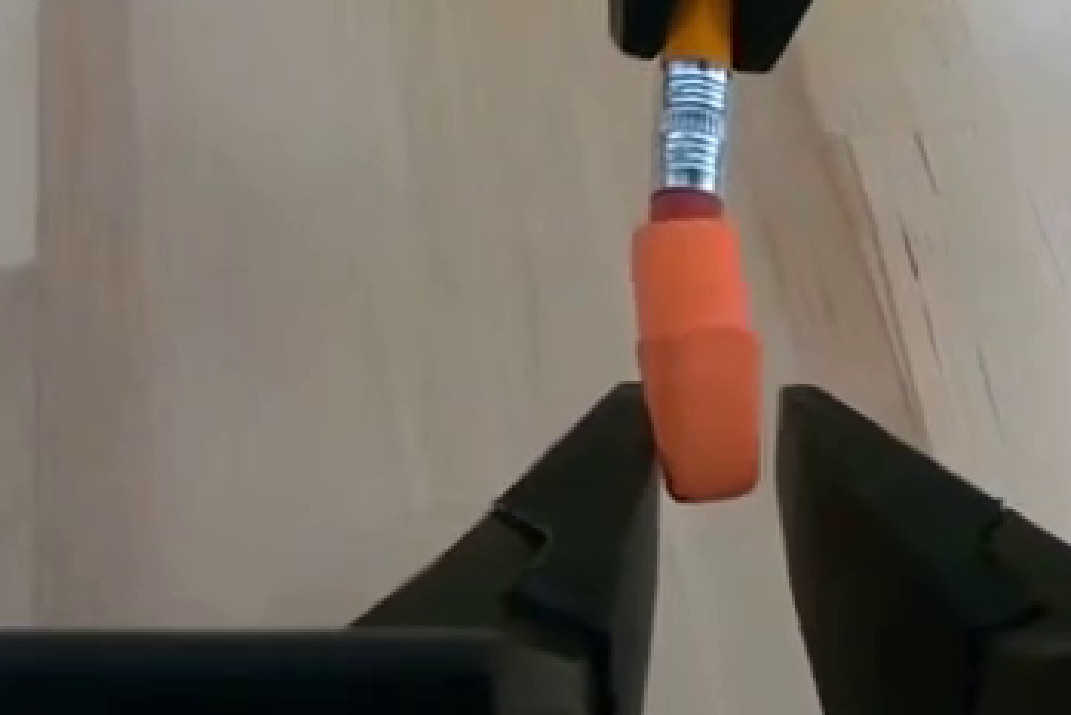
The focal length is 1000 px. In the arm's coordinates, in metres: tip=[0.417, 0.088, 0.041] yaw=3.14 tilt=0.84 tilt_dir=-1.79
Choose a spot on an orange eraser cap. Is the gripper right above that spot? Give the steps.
Orange eraser cap: at (695, 351)
Going straight down, the gripper lands at: (727, 418)
Gap right in the picture ≈ -0.009 m
Gap up in the picture ≈ 0.000 m
Picture right, in the arm's axes = (cos(yaw), sin(yaw)) = (cos(3.14), sin(3.14)) = (-1.000, 0.002)
Picture up, in the arm's axes = (-sin(yaw), cos(yaw)) = (-0.002, -1.000)
Move = gap right * picture right + gap up * picture up = -0.009 * (-1.000, 0.002) + 0.000 * (-0.002, -1.000) = (0.009, 0.000) m
New position = tip + move = (0.417, 0.088) + (0.009, 0.000) = (0.426, 0.088) m
Length of the move = sqrt(0.009^2 + 0.000^2) = 0.009 m
Lined up (within 0.02 m)? 0.009 < 0.02, so yes
